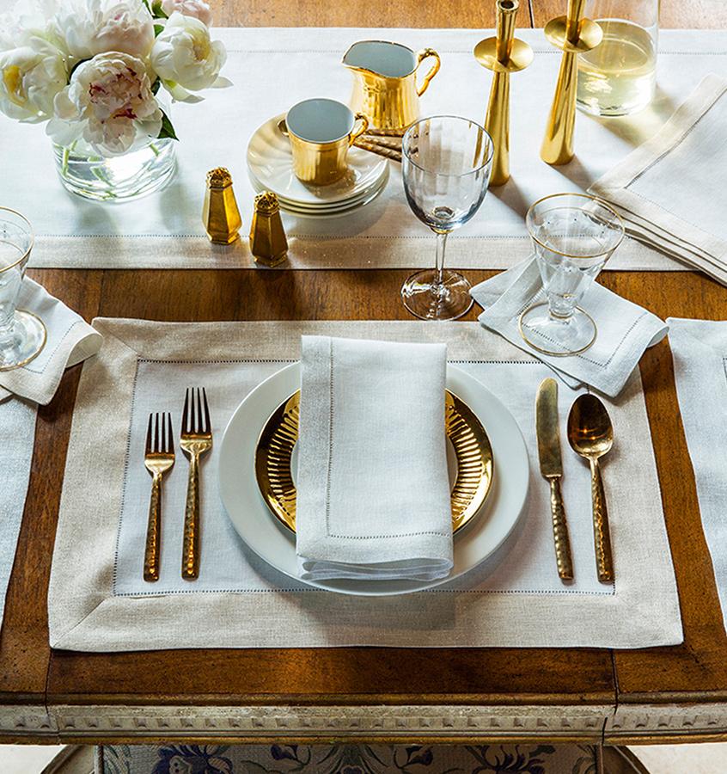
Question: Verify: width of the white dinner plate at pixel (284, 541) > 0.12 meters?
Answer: Yes.

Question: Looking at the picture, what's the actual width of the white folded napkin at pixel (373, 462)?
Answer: 0.12 meters.

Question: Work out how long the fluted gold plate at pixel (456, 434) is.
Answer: 0.21 meters.

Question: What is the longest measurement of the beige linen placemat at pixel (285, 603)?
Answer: 0.51 meters.

